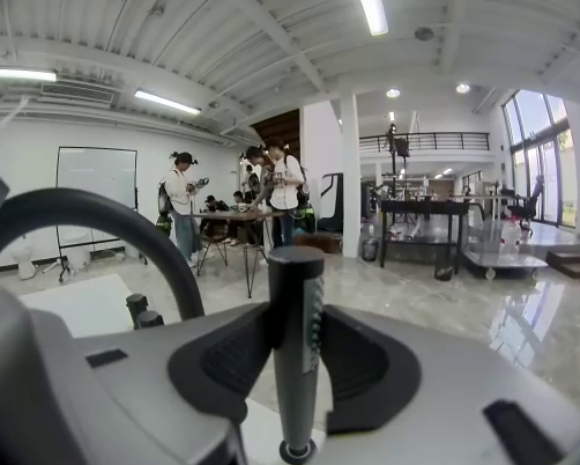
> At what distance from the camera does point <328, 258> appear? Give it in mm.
2558 millimeters
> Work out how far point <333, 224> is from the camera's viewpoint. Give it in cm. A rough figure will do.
304 centimeters
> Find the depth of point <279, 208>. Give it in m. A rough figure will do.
1.88 meters
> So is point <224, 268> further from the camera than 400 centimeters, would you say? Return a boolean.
false
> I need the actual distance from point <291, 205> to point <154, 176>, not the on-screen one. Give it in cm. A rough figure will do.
332 centimeters
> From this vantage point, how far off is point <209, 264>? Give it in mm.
2403 millimeters
